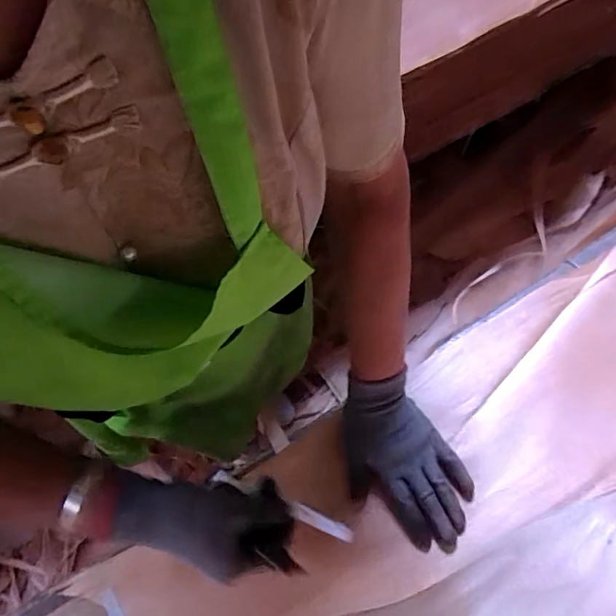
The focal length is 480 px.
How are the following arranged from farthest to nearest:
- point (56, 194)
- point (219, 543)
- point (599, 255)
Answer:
point (599, 255) → point (219, 543) → point (56, 194)

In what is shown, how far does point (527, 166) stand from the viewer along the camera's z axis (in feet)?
5.247

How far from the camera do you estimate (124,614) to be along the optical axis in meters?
0.459

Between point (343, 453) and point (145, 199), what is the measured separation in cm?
37.5

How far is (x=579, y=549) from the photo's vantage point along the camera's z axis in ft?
1.576

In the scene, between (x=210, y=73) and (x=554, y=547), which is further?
(x=554, y=547)

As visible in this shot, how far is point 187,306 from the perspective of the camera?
30.5cm

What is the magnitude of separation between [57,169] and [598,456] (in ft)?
1.842

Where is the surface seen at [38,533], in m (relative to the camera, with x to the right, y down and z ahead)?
(-0.664, 0.555, 1.180)

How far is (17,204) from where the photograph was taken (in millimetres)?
218

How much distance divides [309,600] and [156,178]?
411 millimetres

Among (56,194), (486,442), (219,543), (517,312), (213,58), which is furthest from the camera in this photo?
(517,312)

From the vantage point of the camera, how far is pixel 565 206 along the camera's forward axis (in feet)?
5.074

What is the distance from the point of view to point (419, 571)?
1.539 ft

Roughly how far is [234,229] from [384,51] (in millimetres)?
148

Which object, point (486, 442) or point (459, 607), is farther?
point (486, 442)

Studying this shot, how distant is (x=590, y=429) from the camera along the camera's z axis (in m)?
0.525

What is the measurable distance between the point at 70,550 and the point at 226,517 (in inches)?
38.81

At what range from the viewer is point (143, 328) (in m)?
0.284

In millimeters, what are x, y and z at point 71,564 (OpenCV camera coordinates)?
(-552, 600, 1120)

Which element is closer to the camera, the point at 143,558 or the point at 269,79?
the point at 269,79

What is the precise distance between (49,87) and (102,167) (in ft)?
0.142

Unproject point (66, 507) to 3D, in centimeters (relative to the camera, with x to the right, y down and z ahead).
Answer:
(-17.4, 14.4, 34.6)
